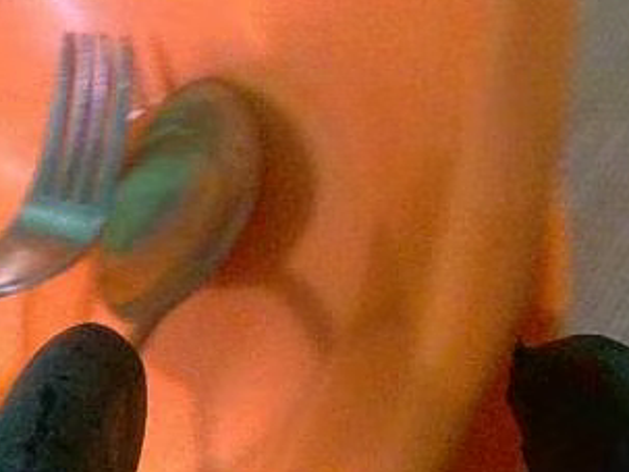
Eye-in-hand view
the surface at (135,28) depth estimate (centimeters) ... 19.0
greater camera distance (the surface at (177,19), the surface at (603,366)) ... surface at (177,19)
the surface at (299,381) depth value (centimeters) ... 14.0
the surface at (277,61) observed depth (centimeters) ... 16.9
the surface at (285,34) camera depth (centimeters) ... 16.8
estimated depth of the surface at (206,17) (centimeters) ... 18.1
